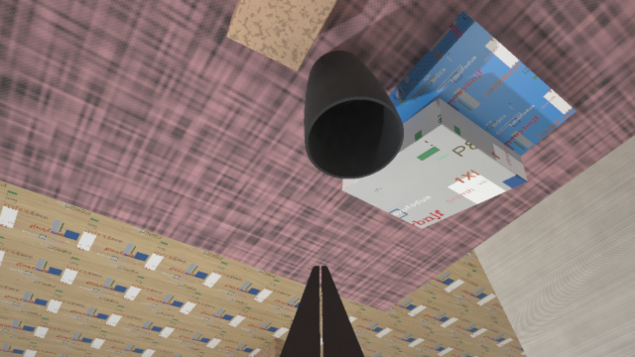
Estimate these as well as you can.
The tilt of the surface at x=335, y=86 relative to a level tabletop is 88°.
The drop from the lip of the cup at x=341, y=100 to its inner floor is 0.061 meters.
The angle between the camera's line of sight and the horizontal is 49°.
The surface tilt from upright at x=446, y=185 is 73°.
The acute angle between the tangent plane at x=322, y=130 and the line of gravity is 6°.
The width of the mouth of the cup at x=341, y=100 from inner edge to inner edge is 0.044 meters.
